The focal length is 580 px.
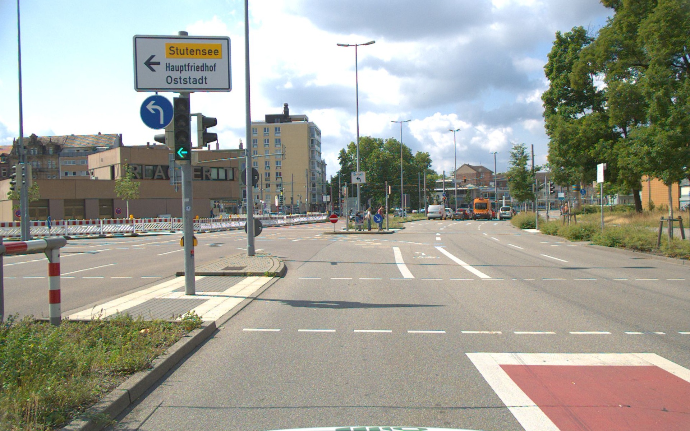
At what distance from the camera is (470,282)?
12705 millimetres

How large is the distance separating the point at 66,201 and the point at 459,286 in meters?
48.9

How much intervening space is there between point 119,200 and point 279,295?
4892 cm

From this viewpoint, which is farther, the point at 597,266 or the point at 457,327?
the point at 597,266

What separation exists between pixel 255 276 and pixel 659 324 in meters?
8.54

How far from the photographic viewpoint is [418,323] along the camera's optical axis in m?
8.13

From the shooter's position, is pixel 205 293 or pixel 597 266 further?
pixel 597 266

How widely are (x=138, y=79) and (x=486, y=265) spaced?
10537 millimetres

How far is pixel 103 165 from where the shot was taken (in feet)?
193

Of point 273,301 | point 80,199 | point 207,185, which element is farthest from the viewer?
point 207,185

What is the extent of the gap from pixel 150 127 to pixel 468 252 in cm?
1388

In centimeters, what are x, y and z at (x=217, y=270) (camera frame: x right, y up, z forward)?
(-324, -135, 1416)

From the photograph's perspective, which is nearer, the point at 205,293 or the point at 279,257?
the point at 205,293

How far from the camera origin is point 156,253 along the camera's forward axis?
2110 cm

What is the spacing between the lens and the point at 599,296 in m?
10.6

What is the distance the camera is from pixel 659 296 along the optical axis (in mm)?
10427

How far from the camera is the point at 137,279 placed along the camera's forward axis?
1332 centimetres

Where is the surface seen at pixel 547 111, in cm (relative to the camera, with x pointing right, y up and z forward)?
(1824, 887, 5370)

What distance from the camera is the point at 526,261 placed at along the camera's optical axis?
17.8 m

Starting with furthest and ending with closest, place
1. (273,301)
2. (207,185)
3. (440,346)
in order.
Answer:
(207,185) > (273,301) > (440,346)

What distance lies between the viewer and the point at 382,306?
9.55m

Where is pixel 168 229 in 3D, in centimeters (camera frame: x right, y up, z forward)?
(-1432, -131, 4564)

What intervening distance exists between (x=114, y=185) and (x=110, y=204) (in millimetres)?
1741
